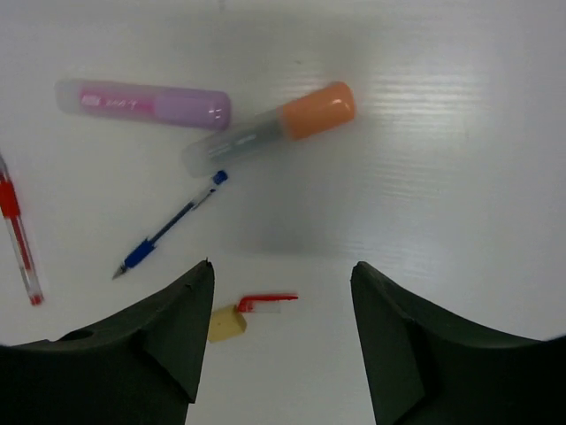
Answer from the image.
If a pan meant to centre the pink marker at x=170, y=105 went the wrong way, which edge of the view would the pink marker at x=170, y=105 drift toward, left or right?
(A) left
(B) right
A
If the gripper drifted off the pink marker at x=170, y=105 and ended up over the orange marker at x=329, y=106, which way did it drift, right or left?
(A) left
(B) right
B
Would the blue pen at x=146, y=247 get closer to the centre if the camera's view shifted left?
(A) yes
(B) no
A
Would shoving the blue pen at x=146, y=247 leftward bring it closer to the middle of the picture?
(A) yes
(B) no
B
